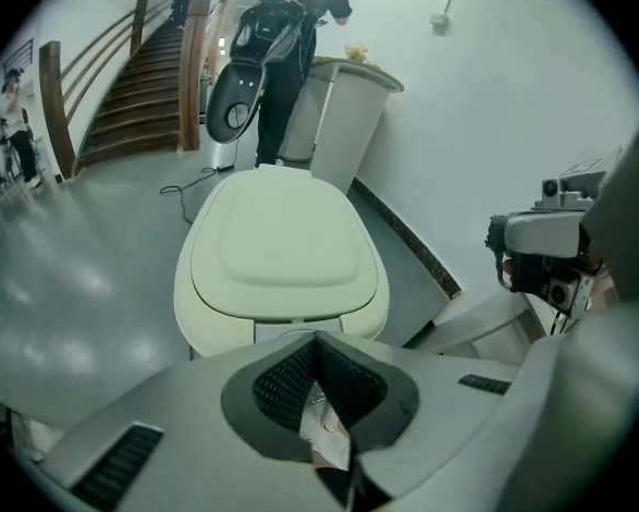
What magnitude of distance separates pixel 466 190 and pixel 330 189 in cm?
83.2

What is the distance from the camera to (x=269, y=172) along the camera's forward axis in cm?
26.1

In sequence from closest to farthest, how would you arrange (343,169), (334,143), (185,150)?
(334,143) < (343,169) < (185,150)

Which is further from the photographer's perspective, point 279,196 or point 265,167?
point 265,167

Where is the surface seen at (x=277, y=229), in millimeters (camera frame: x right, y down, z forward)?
(-48, -30, 182)

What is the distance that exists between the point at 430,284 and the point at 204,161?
1820 millimetres

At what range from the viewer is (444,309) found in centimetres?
75.2

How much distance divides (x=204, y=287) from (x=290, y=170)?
0.261 metres

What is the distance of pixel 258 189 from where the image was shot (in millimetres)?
220

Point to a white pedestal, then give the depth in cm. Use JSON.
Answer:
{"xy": [348, 123], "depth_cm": 72.3}

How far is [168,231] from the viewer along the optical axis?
0.592m

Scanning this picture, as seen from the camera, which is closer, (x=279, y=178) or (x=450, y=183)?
(x=279, y=178)

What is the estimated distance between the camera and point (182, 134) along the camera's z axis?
3.219 feet

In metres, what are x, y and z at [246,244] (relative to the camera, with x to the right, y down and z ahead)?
(-0.073, -0.011, 0.157)

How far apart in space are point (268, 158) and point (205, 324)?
3.907 ft

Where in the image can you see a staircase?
(132,90)

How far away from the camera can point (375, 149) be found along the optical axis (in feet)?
3.503

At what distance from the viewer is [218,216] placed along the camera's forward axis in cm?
16.9

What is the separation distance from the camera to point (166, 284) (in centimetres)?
46.4
